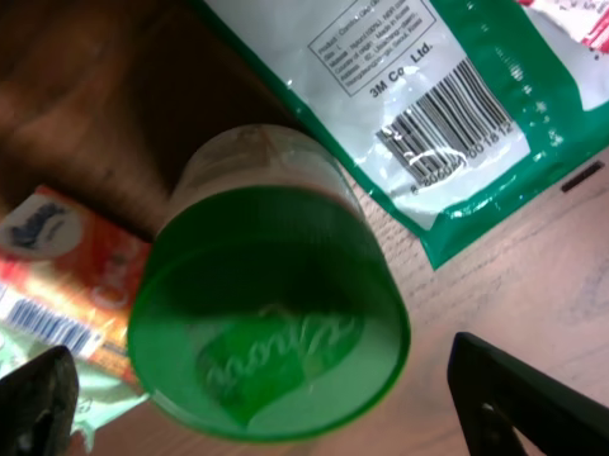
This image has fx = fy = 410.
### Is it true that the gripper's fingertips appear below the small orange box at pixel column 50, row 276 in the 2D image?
Yes.

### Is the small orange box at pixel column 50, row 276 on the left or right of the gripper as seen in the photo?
Hmm, left.

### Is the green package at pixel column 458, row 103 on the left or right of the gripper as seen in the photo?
Hmm, right.

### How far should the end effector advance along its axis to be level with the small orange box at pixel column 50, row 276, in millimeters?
The small orange box at pixel column 50, row 276 is 37 mm ahead.

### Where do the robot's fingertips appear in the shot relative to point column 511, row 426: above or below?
The robot's fingertips appear above point column 511, row 426 in the shot.

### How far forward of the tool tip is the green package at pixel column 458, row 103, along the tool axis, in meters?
It's 0.071 m.

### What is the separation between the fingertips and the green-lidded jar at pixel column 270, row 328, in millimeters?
It measures 13 mm.

